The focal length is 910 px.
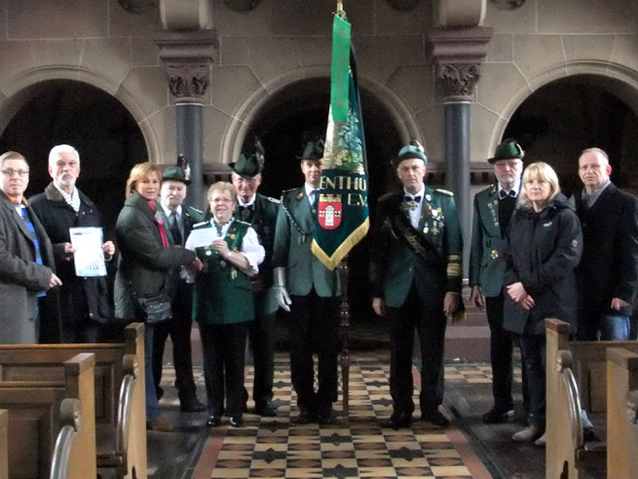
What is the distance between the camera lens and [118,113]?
10355mm

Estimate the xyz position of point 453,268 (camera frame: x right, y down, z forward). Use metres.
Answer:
(0.78, 0.17, 5.31)

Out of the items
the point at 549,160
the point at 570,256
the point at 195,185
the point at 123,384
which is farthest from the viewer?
the point at 549,160

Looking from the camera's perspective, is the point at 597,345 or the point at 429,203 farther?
the point at 429,203

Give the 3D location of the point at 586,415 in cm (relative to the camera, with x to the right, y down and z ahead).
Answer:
(112, 73, 382)

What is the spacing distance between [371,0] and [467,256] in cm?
247

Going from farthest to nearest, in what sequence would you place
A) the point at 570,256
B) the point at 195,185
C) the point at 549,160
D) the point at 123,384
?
the point at 549,160 > the point at 195,185 > the point at 570,256 > the point at 123,384

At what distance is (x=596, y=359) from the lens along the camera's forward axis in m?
3.82

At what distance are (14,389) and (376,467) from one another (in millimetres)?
2251

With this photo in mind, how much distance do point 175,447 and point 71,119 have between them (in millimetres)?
6145

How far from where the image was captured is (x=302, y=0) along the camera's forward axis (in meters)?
8.26

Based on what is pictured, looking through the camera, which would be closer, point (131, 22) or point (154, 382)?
point (154, 382)

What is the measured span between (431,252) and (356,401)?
150 cm

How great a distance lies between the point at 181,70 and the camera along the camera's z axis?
8.05 metres

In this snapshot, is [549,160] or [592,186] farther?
[549,160]

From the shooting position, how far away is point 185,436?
529 cm

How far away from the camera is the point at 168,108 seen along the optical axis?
325 inches

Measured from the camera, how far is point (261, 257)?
550cm

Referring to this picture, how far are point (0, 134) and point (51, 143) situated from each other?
5.73 feet

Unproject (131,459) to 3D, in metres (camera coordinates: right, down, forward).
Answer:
(-0.76, 0.90, 3.71)

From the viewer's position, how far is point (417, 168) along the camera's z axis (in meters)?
5.37

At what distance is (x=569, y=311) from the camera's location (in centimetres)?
486

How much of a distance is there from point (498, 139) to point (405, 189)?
10.1ft
